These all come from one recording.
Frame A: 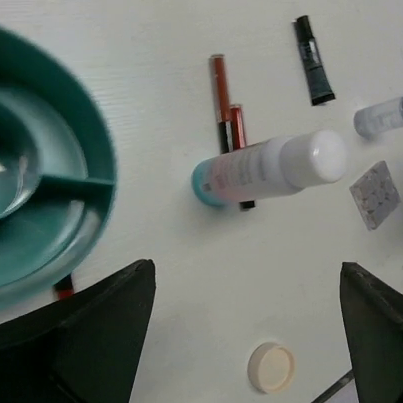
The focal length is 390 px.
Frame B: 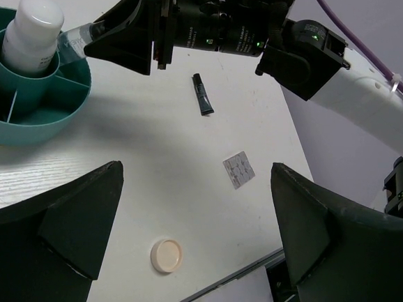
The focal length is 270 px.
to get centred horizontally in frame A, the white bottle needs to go left.
